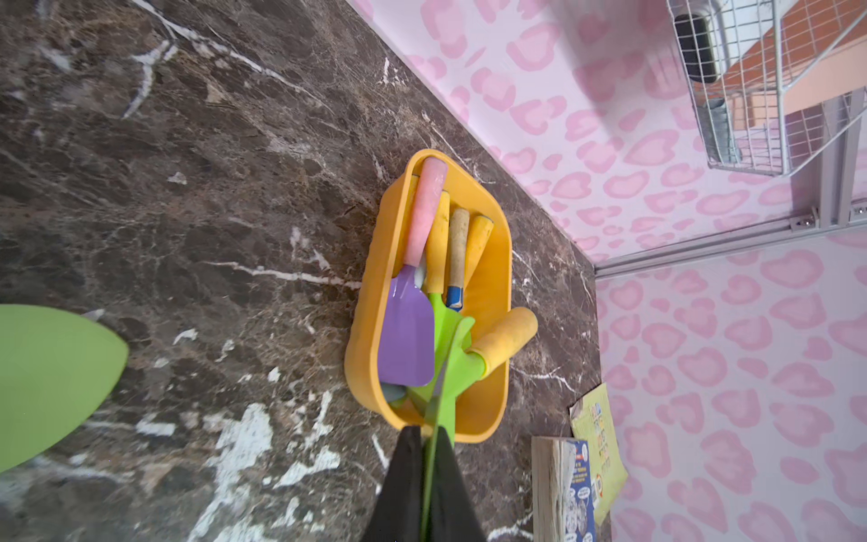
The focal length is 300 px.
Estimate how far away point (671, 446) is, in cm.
58.7
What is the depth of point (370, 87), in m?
0.358
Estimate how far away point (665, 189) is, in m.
0.555
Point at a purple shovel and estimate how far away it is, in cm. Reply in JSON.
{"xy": [404, 362], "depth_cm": 26.8}
